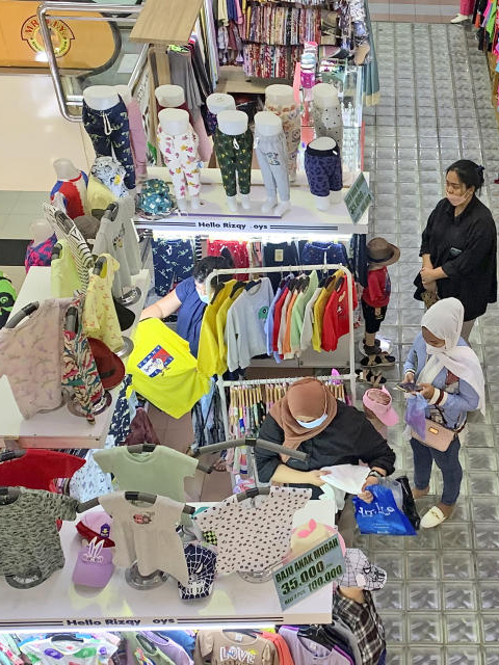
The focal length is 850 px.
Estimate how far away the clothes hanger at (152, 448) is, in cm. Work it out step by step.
Edge pixels: (127, 444), (215, 468)
Physical size ≈ 35.5 cm
Size in pixels = √((215 − 127)² + (468 − 444)²) = 91 px
Distance = focal length × physical size ÷ size in pixels = 850 × 35.5 ÷ 91 = 331.6 cm
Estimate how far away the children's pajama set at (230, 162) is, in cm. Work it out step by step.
Edge pixels: (233, 135), (234, 196)
Physical size ≈ 34.6 cm
Size in pixels = √((234 − 233)² + (196 − 135)²) = 61 px
Distance = focal length × physical size ÷ size in pixels = 850 × 34.6 ÷ 61 = 482.1 cm
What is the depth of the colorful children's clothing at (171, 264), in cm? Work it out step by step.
Edge pixels: (161, 239), (161, 296)
Physical size ≈ 35.7 cm
Size in pixels = 296 − 239 = 57 px
Distance = focal length × physical size ÷ size in pixels = 850 × 35.7 ÷ 57 = 532.4 cm
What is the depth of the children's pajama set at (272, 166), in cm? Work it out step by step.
Edge pixels: (268, 136), (276, 206)
Physical size ≈ 39.6 cm
Size in pixels = √((276 − 268)² + (206 − 136)²) = 70 px
Distance = focal length × physical size ÷ size in pixels = 850 × 39.6 ÷ 70 = 480.9 cm
